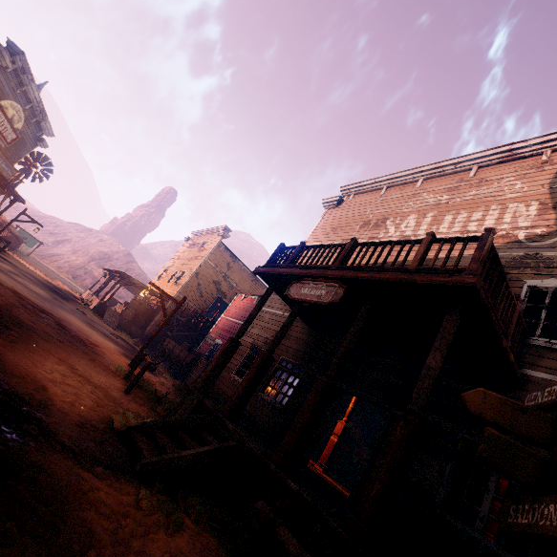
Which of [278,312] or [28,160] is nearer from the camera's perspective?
[278,312]

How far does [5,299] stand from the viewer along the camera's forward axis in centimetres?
869

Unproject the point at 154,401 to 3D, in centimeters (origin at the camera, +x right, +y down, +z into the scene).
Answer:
(-365, 362, 893)

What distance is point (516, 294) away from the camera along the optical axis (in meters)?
7.34

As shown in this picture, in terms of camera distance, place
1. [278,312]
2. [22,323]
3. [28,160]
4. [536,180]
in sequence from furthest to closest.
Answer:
[28,160], [278,312], [536,180], [22,323]

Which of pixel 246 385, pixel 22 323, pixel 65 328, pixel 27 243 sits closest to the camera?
pixel 246 385

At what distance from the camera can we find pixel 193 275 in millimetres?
27005

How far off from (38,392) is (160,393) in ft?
19.2

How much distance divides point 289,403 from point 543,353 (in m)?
6.41

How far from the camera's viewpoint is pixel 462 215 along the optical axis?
10.1 m

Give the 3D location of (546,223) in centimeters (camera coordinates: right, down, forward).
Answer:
(699, -145, 808)

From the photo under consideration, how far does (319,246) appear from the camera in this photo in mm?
8239

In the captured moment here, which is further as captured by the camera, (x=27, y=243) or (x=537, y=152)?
(x=27, y=243)

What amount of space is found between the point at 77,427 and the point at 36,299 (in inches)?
415

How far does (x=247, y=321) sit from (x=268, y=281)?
1.49 m

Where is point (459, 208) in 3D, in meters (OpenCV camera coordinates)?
(6.08, -2.35, 10.38)

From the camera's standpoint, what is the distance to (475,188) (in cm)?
1054

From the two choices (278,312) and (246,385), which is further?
(278,312)

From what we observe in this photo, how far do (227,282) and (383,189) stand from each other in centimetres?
1835

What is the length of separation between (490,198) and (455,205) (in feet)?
3.38

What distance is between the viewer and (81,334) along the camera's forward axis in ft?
37.5

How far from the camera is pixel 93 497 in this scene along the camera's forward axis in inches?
122

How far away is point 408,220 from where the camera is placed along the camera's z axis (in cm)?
1167
